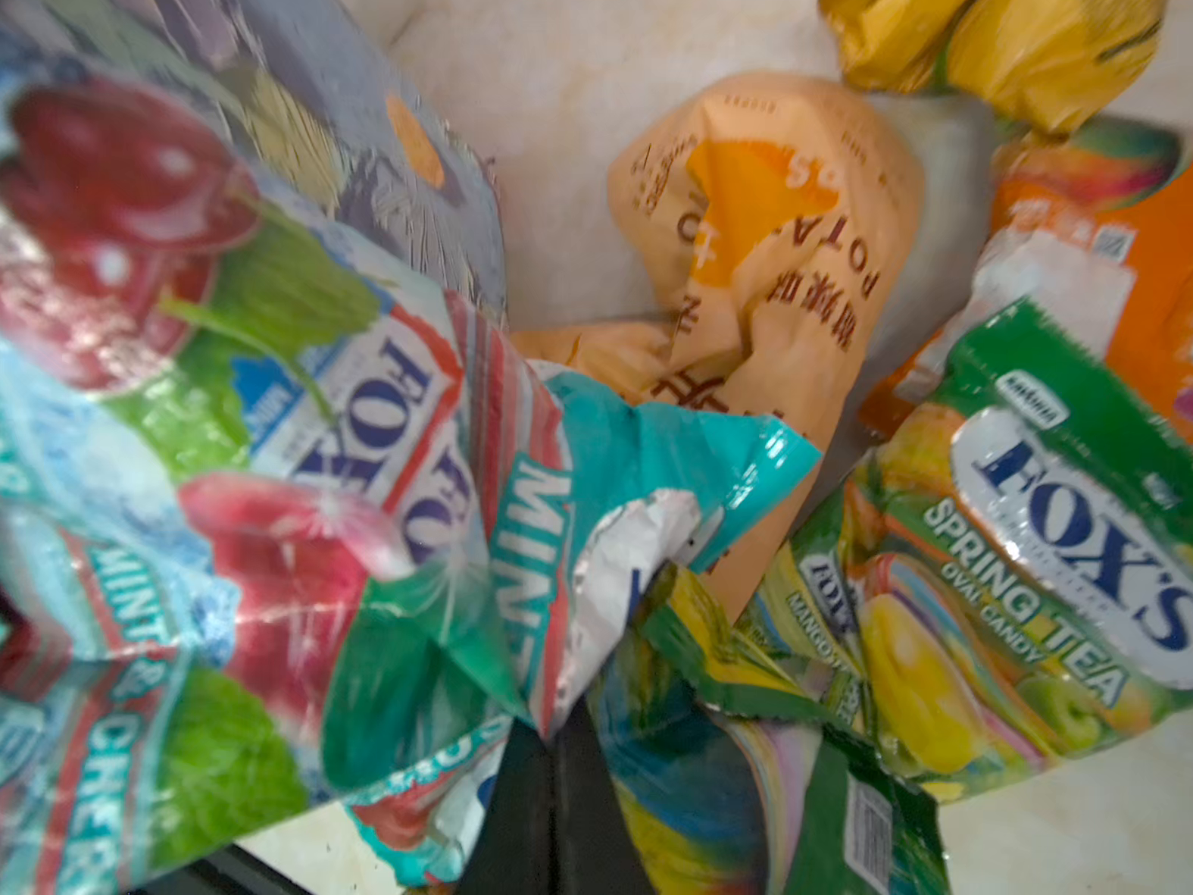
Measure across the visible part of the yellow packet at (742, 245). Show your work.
Real span ≈ 13.2 cm
Opposite edges: (608, 189), (882, 305)
Span in the image = √((882 − 608)² + (305 − 189)²) = 298 px
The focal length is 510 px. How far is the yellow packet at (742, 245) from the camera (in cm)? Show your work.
Distance from the camera = focal length × real span ÷ span in the image = 510 × 13.2 ÷ 298 = 22.6 cm
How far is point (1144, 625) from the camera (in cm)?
16.0
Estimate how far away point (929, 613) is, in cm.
17.3
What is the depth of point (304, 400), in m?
0.063
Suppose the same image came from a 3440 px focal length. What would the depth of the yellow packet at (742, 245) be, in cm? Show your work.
Distance from the camera = focal length × real span ÷ span in the image = 3440 × 13.2 ÷ 298 = 152.4 cm
